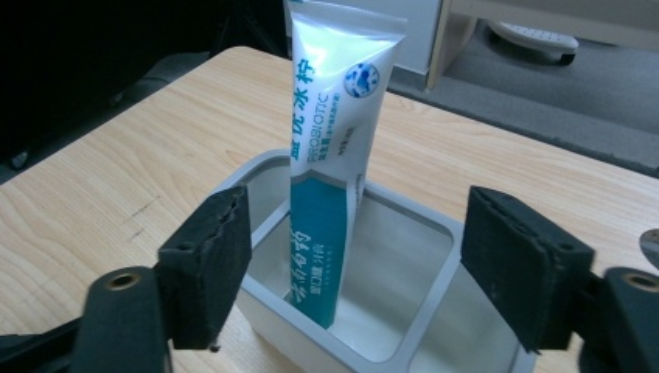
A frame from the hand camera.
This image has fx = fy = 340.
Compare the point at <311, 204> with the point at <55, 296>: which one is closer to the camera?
the point at <311, 204>
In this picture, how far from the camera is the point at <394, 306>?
Approximately 225 millimetres.
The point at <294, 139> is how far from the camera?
Close to 136 millimetres.
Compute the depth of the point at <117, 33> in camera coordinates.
It's about 1171 millimetres away.
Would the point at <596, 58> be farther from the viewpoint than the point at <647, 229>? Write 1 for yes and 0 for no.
1
